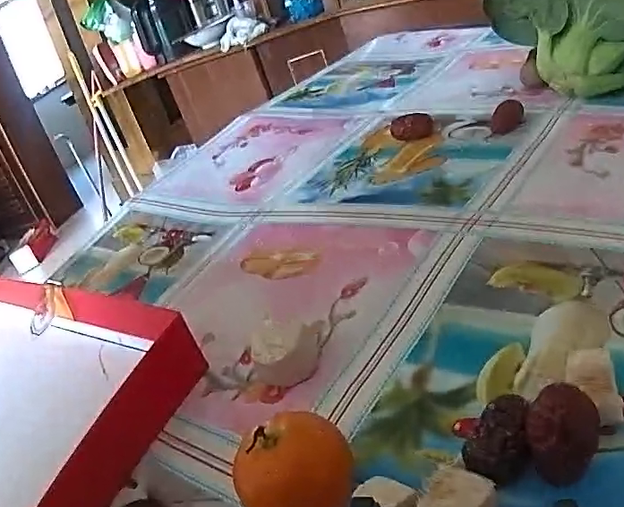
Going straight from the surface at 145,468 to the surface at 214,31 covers 1486 mm.
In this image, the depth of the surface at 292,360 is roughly 193 mm.
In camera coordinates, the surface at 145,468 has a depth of 195 mm.
